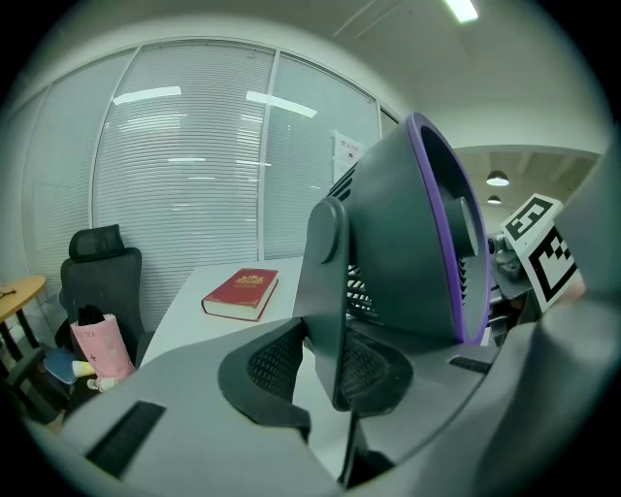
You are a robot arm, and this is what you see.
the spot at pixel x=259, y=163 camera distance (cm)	79
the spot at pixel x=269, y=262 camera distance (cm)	86
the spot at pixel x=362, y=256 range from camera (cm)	8
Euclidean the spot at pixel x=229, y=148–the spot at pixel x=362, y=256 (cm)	98
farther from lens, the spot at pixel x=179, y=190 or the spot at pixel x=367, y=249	spot at pixel x=179, y=190
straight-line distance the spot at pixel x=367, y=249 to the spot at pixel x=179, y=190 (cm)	97
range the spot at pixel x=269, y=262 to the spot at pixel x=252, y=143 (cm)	74
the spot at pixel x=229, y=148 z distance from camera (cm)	69
